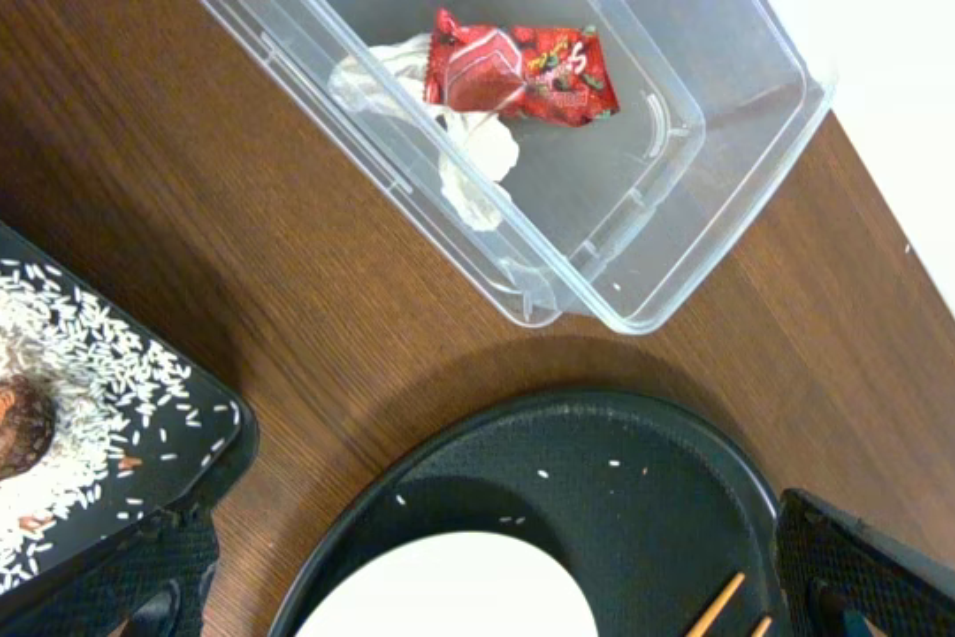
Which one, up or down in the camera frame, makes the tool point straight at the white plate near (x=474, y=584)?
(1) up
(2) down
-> (2) down
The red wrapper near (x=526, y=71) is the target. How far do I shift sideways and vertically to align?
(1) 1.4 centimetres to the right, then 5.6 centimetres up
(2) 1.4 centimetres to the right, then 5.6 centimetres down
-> (1) 1.4 centimetres to the right, then 5.6 centimetres up
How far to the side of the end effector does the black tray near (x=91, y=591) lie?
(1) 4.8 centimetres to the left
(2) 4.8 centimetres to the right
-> (1) 4.8 centimetres to the left
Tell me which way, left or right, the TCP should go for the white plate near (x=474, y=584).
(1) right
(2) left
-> (2) left
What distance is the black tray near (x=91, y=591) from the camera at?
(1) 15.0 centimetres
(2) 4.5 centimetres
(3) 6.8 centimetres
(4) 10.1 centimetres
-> (3) 6.8 centimetres
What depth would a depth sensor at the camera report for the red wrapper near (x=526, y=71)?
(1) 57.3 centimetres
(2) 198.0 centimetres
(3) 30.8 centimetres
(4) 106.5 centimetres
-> (3) 30.8 centimetres
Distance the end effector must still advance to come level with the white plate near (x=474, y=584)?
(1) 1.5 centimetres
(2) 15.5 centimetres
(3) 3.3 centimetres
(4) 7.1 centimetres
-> (2) 15.5 centimetres
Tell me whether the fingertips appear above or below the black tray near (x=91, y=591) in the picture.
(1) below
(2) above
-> (2) above
